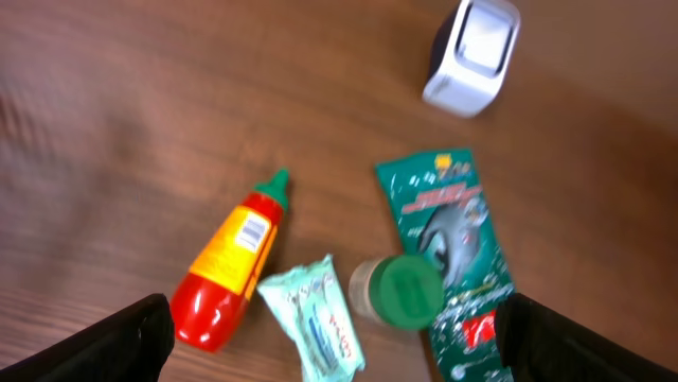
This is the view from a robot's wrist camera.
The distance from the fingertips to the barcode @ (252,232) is 232 mm.
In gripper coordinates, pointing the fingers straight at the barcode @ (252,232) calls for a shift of 79 mm to the left and 99 mm down.
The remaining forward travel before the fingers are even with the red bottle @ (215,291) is 145 mm.
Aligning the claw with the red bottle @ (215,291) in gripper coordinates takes 101 mm to the left and 124 mm down.
